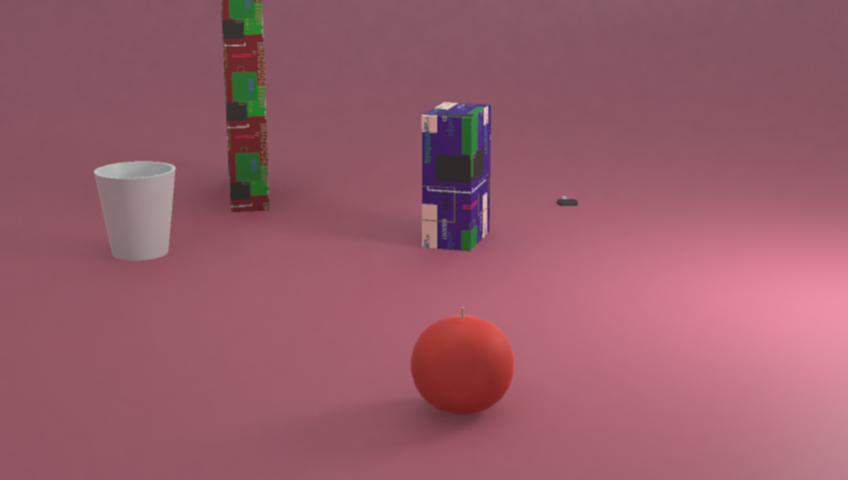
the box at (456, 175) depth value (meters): 1.47
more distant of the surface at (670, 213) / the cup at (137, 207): surface at (670, 213)
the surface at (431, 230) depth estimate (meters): 1.49
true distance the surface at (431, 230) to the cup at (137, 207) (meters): 0.34
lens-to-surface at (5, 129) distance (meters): 2.25
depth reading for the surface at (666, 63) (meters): 3.07
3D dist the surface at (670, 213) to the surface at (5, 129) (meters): 1.23
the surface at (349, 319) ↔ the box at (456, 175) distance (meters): 0.28
